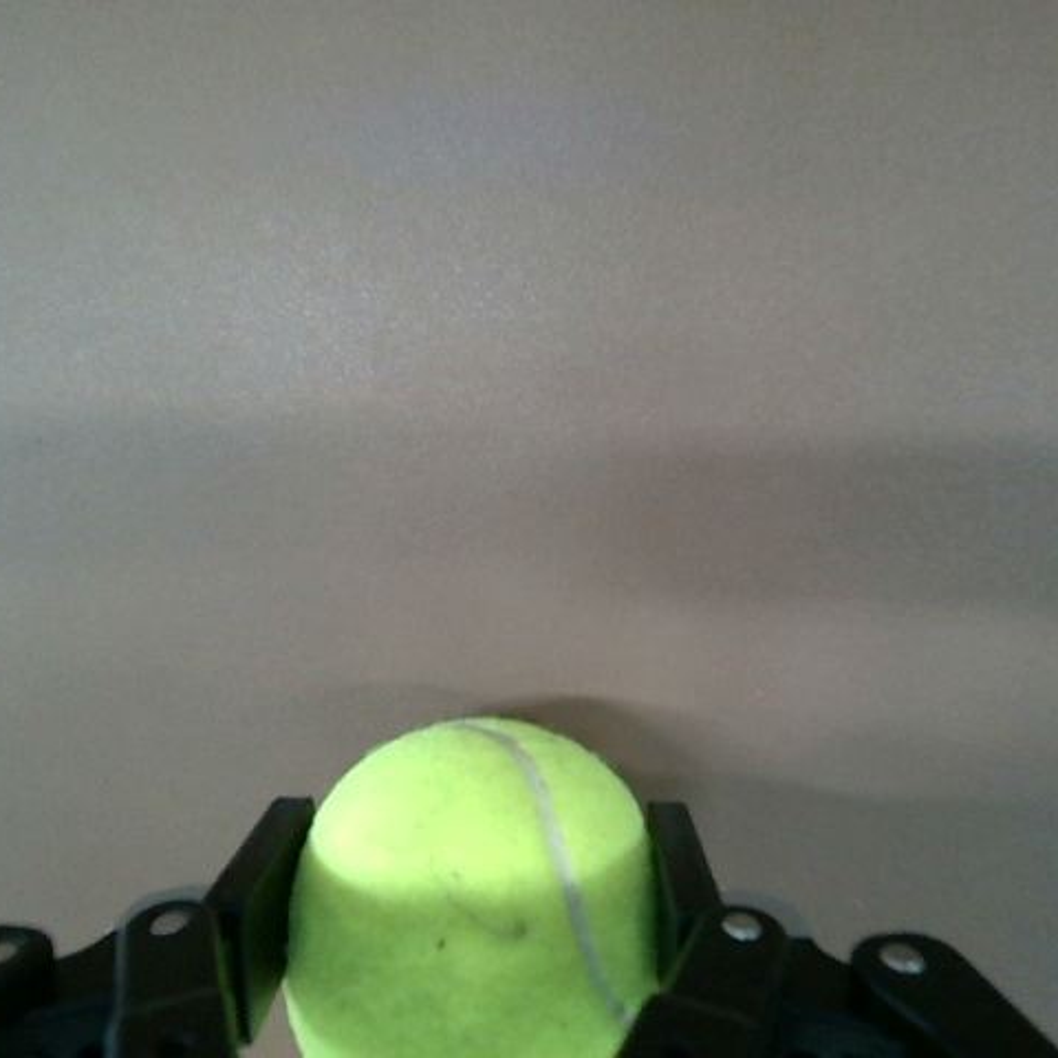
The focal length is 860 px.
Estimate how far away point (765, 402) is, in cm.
14.9
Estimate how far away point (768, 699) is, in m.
0.156
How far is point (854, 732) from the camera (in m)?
0.154
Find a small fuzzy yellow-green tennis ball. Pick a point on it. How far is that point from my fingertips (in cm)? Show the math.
Where the fingertips would meet: at (484, 843), depth ≈ 16.4 cm
Small fuzzy yellow-green tennis ball: at (474, 898), depth ≈ 12.1 cm
Ahead = object depth − fingertip depth = 12.1 − 16.4 = -4.3 cm
Right of the fingertips ≈ 0.1 cm
Down from the fingertips ≈ -0.8 cm
Straight-line distance = √(ahead² + right² + down²) = √((-4.3)² + 0.1² + (-0.8)²) = 4.4 cm
